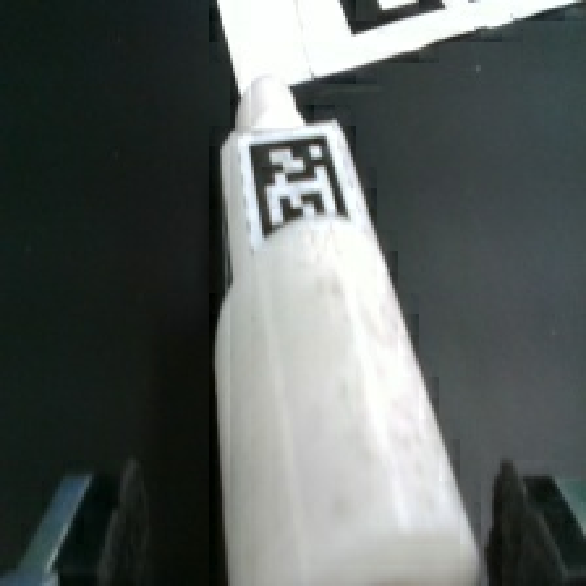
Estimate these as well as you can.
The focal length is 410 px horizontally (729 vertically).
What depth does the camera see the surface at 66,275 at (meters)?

0.121 metres

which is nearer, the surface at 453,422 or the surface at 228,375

the surface at 228,375

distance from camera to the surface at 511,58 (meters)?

0.180 metres

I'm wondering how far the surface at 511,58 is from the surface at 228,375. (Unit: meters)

0.160 metres

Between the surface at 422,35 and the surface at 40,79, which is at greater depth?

the surface at 422,35

